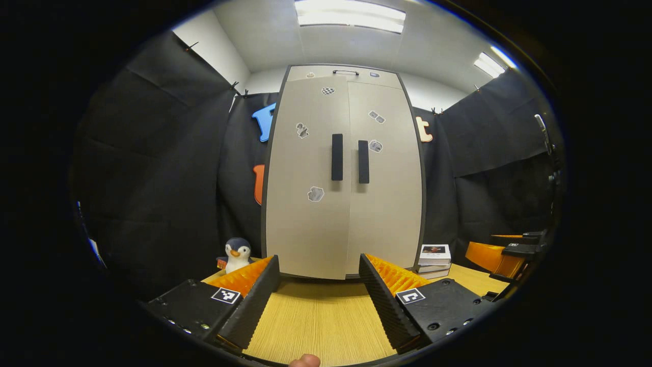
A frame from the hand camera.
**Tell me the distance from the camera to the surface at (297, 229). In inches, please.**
15.9

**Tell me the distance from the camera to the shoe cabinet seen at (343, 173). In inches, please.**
15.7

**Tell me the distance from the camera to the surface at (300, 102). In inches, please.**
18.0

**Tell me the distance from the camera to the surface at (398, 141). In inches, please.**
17.9

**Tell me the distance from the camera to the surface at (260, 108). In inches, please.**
40.4

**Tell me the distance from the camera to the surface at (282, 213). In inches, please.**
16.5

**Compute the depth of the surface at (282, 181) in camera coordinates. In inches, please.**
17.1

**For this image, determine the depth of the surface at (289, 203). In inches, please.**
16.5

